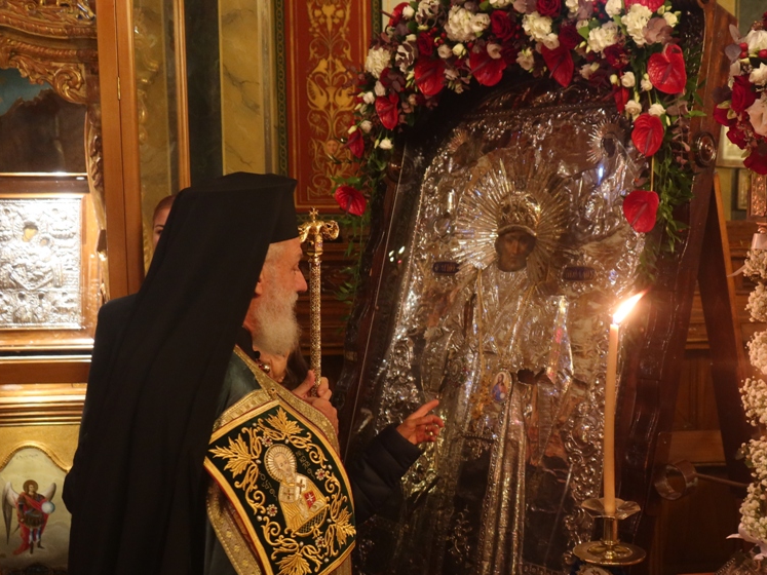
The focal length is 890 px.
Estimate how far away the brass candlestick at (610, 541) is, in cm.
166.5
